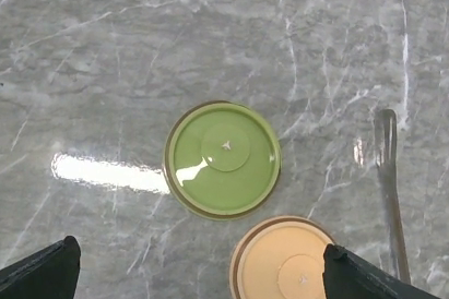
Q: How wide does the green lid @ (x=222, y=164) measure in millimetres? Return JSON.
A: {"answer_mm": 109}
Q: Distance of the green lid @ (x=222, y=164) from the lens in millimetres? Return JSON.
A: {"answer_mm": 402}
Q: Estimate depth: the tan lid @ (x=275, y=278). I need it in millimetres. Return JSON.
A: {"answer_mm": 407}
